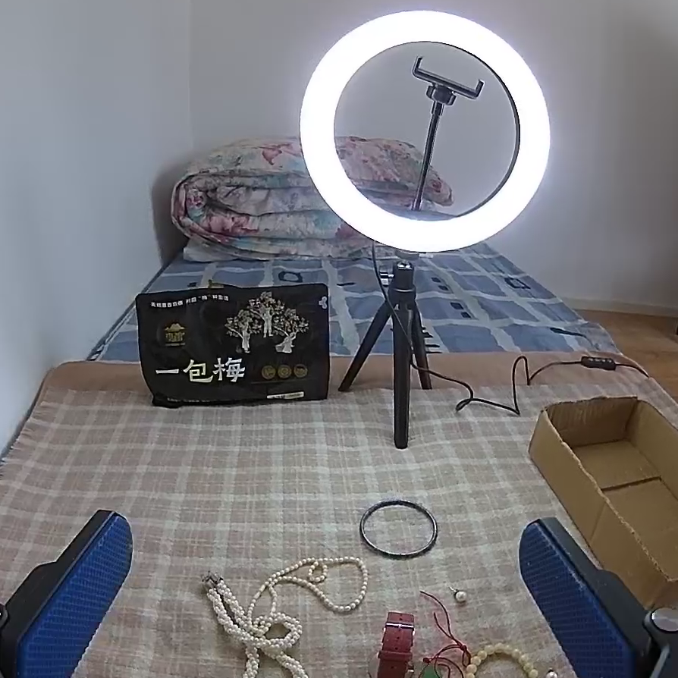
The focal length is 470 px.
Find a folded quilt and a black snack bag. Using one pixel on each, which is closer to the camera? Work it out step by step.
Folded quilt: at (260, 201), depth: about 114.0 cm
Black snack bag: at (233, 346), depth: about 56.2 cm
Depths: 56.2 < 114.0
Closer to the camera: black snack bag
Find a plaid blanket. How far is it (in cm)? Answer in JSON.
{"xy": [183, 482], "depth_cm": 45.9}
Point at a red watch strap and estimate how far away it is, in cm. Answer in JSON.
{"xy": [394, 653], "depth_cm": 25.6}
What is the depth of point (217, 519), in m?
0.418
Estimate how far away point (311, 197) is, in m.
1.158
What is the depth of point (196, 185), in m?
1.081
